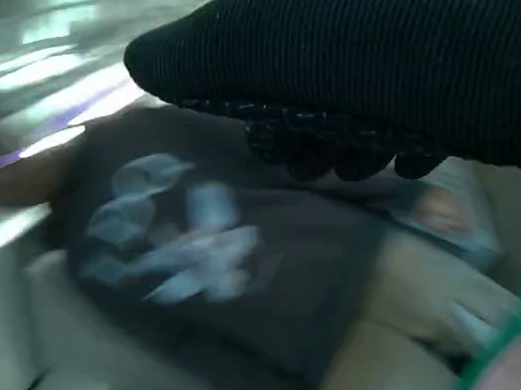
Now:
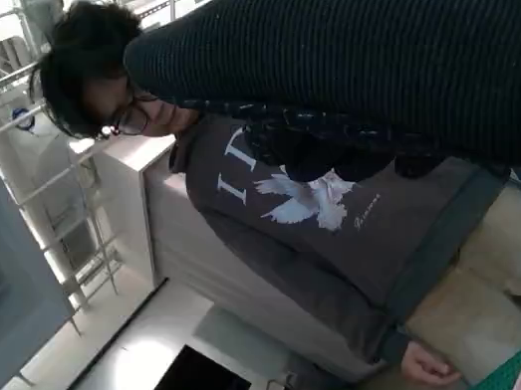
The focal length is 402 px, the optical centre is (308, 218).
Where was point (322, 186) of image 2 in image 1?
[212, 254]
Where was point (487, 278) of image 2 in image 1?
[394, 326]
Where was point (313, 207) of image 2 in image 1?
[205, 278]
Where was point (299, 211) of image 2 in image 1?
[189, 284]
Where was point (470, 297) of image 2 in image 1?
[381, 350]
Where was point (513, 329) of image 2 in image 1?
[426, 376]
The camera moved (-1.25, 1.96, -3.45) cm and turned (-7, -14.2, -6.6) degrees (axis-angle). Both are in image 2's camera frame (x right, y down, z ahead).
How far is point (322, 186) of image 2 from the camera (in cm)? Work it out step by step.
In image 1: (212, 254)
Lens distortion: small
With the camera's turn undone = (212, 254) rotated by (7, 14.2, 6.6) degrees = (313, 199)
Shift in y = 199 − 186 = 13 px
Pixels from centre = 199 − 218 = -19 px
Depth = (focal length × move down − pixels from centre × move ahead) ÷ shift = (402 × 1.96 − (-19) × (-3.45)) ÷ 13 = (787.92 − 65.55) ÷ 13 = 722.37 ÷ 13 = 55.6 cm
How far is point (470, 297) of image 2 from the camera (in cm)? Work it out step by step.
In image 1: (381, 350)
Lens distortion: small
With the camera's turn undone = (381, 350) rotated by (7, 14.2, 6.6) degrees = (472, 319)
Shift in y = 319 − 297 = 22 px
Pixels from centre = 319 − 218 = 101 px
Depth = (focal length × move down − pixels from centre × move ahead) ÷ shift = (402 × 1.96 − 101 × (-3.45)) ÷ 22 = (787.92 − (-348.45)) ÷ 22 = 1136.37 ÷ 22 = 51.7 cm
